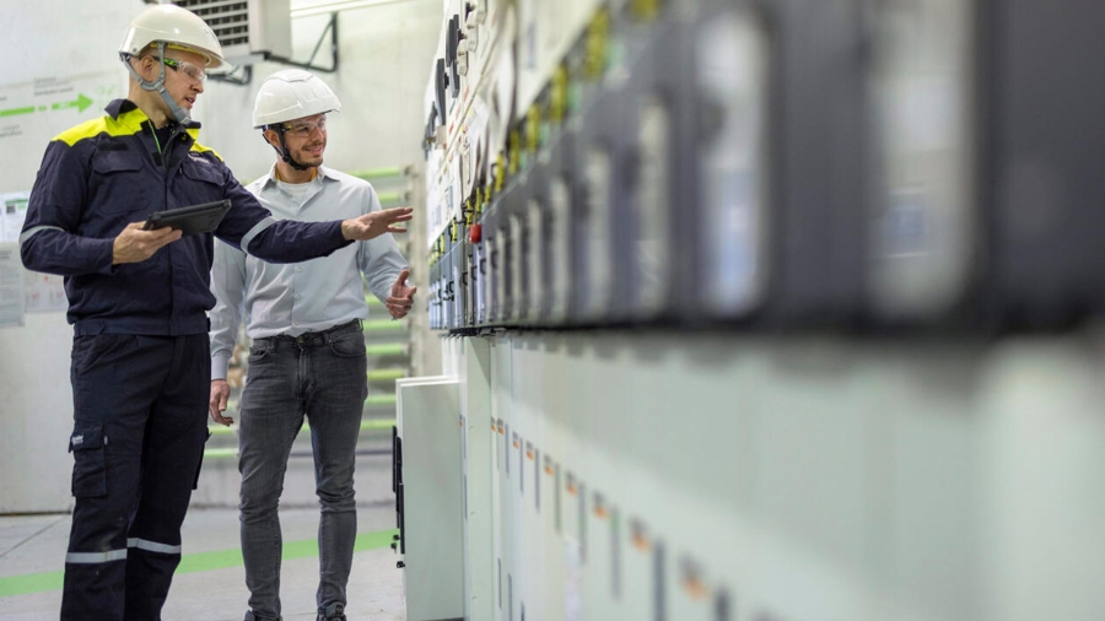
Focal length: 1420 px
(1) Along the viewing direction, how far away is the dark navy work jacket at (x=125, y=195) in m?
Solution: 3.89
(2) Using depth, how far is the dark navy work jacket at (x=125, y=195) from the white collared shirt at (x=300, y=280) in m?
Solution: 0.75
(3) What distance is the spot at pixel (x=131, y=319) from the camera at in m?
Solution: 3.84
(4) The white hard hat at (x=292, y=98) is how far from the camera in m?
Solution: 4.59
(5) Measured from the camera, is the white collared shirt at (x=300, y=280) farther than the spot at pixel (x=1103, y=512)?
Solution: yes
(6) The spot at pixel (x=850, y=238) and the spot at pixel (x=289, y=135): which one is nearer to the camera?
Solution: spot at pixel (x=850, y=238)
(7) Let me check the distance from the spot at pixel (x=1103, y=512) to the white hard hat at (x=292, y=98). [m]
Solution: 3.30
